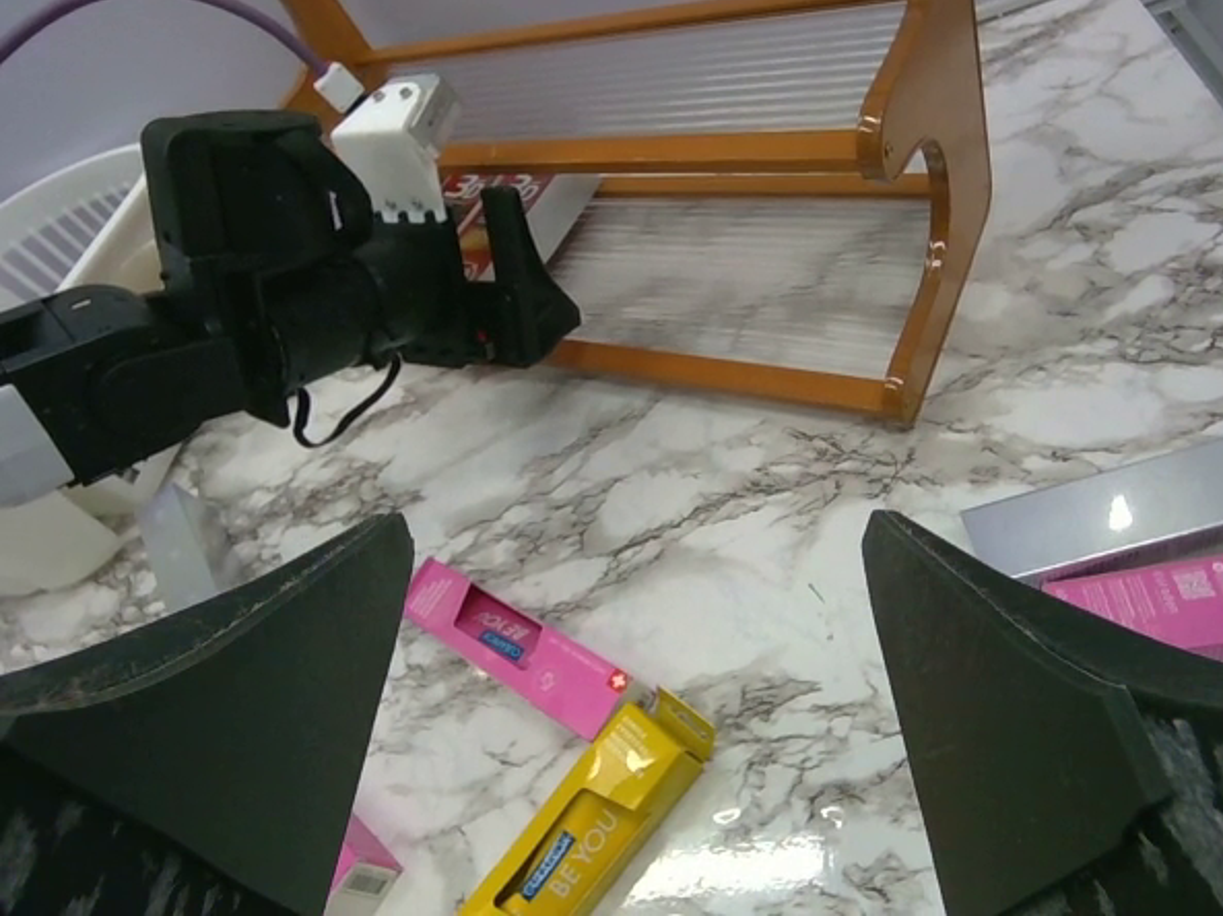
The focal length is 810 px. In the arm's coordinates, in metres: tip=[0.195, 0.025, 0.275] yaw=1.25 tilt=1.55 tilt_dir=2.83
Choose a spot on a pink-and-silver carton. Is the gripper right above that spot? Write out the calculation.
Pink-and-silver carton: pixel (566, 679)
Where the gripper would land: (888, 831)
Offset right in the image ≈ -0.141 m
Offset up in the image ≈ 0.075 m
Image right, in the arm's axes = (cos(yaw), sin(yaw)) = (cos(1.25), sin(1.25)) = (0.315, 0.949)
Image up, in the arm's axes = (-sin(yaw), cos(yaw)) = (-0.949, 0.315)
Move = offset right × image right + offset up × image up = -0.141 × (0.315, 0.949) + 0.075 × (-0.949, 0.315) = (-0.116, -0.110) m
Target = tip + move = (0.195, 0.025) + (-0.116, -0.110) = (0.079, -0.085) m
Distance to move = √((-0.116)² + (-0.110)²) = 0.160 m
Lined up (within 0.02 m)? 0.160 ≥ 0.02, so no
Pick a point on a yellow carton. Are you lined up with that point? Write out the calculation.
Yellow carton: pixel (648, 756)
Where the gripper would land: (888, 831)
Offset right in the image ≈ -0.095 m
Offset up in the image ≈ 0.034 m
Image right, in the arm's axes = (cos(yaw), sin(yaw)) = (cos(1.25), sin(1.25)) = (0.315, 0.949)
Image up, in the arm's axes = (-sin(yaw), cos(yaw)) = (-0.949, 0.315)
Move = offset right × image right + offset up × image up = -0.095 × (0.315, 0.949) + 0.034 × (-0.949, 0.315) = (-0.062, -0.079) m
Target = tip + move = (0.195, 0.025) + (-0.062, -0.079) = (0.133, -0.054) m
Distance to move = √((-0.062)² + (-0.079)²) = 0.100 m
Lined up (within 0.02 m)? 0.100 ≥ 0.02, so no
